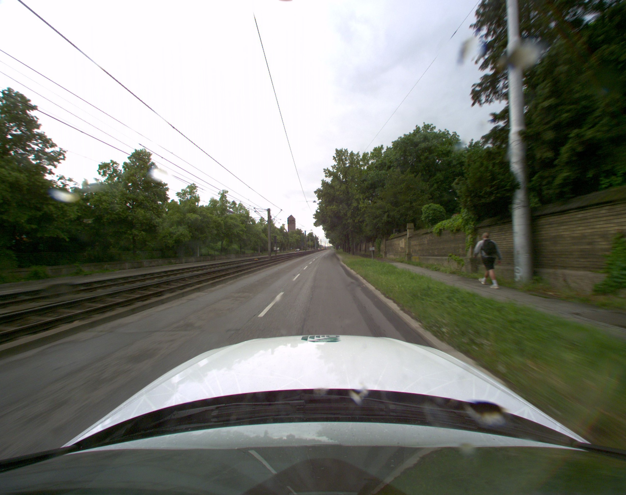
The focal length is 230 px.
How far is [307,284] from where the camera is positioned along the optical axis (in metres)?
9.98

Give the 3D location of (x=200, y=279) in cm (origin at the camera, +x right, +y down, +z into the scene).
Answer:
(-628, 176, 1261)

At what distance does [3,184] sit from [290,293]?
19.7m

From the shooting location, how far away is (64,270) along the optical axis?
17.3m

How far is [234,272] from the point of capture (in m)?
14.7

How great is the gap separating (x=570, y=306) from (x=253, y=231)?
2170 inches

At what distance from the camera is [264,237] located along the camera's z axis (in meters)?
65.8

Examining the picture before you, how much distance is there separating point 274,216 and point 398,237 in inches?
745

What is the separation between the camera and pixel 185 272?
15926mm

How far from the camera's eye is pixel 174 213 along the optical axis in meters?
34.1

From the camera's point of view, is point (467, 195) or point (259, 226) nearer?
point (467, 195)

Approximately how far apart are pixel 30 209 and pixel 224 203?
99.0 ft

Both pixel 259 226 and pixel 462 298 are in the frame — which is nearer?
pixel 462 298

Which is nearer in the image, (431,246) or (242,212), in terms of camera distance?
(431,246)

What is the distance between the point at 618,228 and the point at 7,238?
29168mm

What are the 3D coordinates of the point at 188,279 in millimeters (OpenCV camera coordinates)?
(-6746, 1700, 12262)

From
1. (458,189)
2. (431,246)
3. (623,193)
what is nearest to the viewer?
(623,193)

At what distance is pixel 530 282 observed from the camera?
6.81 meters

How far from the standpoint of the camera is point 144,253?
34.9 metres

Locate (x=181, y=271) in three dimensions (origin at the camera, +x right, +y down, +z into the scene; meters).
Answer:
(-10.03, 1.87, 17.29)

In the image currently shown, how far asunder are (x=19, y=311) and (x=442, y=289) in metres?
11.1

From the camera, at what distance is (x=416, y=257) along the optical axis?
17.4 m

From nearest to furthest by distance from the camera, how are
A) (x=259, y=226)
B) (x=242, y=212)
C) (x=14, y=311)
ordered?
1. (x=14, y=311)
2. (x=242, y=212)
3. (x=259, y=226)
